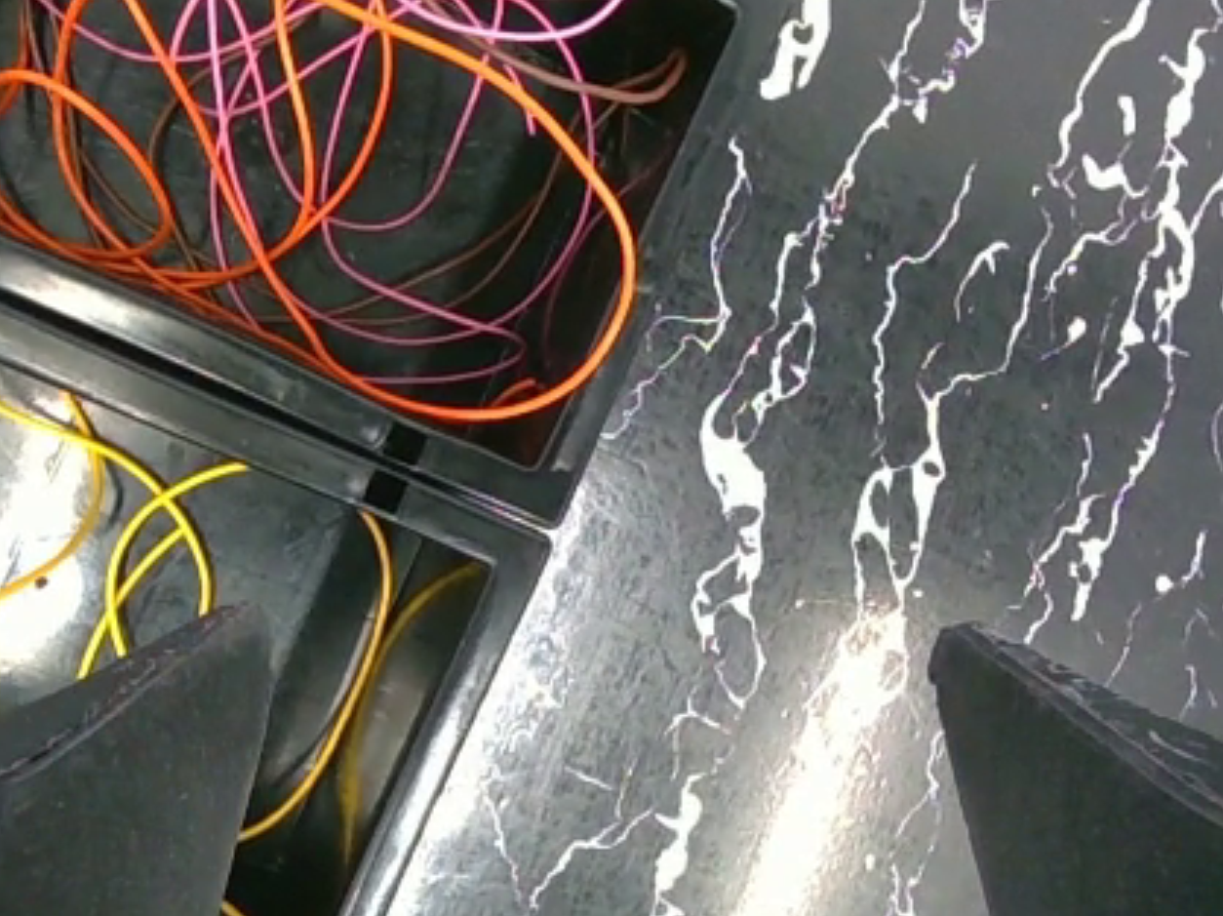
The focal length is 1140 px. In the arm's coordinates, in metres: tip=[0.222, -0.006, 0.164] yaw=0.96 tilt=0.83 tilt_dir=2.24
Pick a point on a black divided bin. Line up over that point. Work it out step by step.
Black divided bin: at (566, 469)
Where the gripper would land: (493, 562)
Offset right in the picture ≈ 0.015 m
Offset up in the picture ≈ 0.018 m
Picture right, in the arm's axes = (cos(yaw), sin(yaw)) = (cos(0.96), sin(0.96)) = (0.574, 0.819)
Picture up, in the arm's axes = (-sin(yaw), cos(yaw)) = (-0.819, 0.574)
Move = offset right * picture right + offset up * picture up = 0.015 * (0.574, 0.819) + 0.018 * (-0.819, 0.574) = (-0.006, 0.023) m
New position = tip + move = (0.222, -0.006) + (-0.006, 0.023) = (0.216, 0.017) m
Distance to move = sqrt((-0.006)^2 + 0.023^2) = 0.024 m
Lined up already (within 0.02 m)? 0.024 >= 0.02, so no
